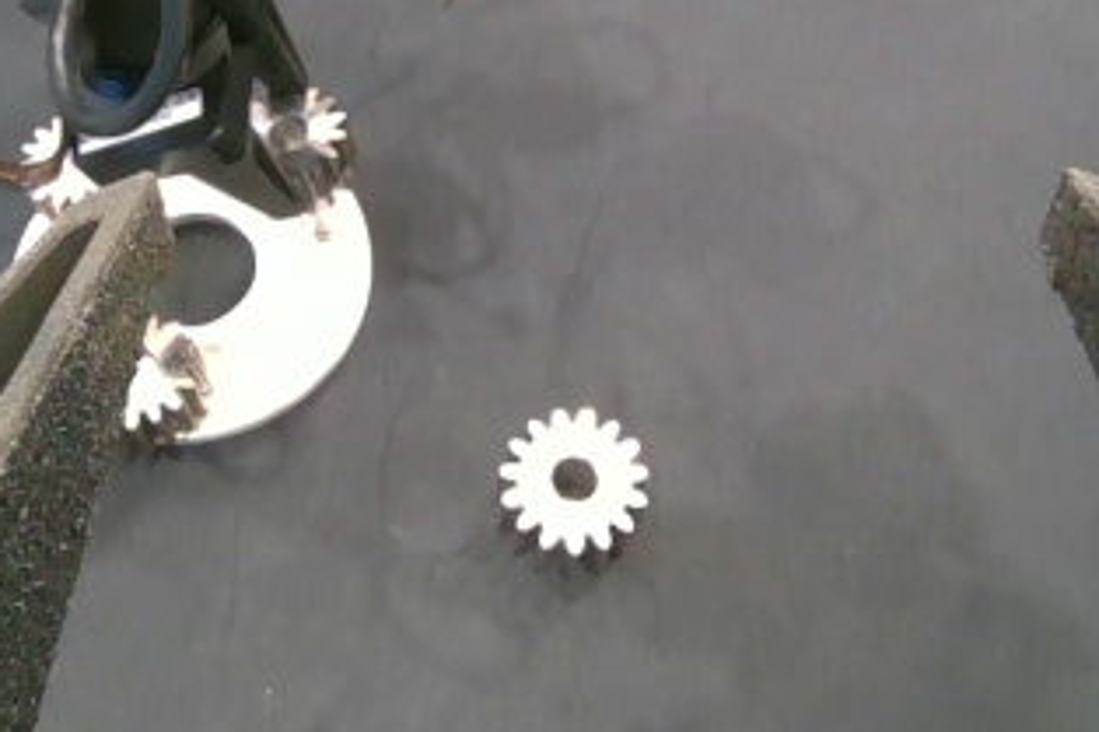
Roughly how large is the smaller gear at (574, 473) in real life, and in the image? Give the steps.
True span ~ 4.9 cm
Edges: (574, 415), (574, 555)
Apparent span = 555 - 415 = 140 px
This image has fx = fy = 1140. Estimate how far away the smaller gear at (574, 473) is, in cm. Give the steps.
Distance from the camera = focal length * true span / apparent span = 1140 * 4.9 / 140 = 39.9 cm
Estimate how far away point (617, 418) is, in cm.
42.2
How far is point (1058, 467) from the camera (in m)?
0.416
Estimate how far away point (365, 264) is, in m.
0.445
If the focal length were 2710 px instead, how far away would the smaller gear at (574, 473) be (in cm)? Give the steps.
Distance from the camera = focal length * true span / apparent span = 2710 * 4.9 / 140 = 94.9 cm
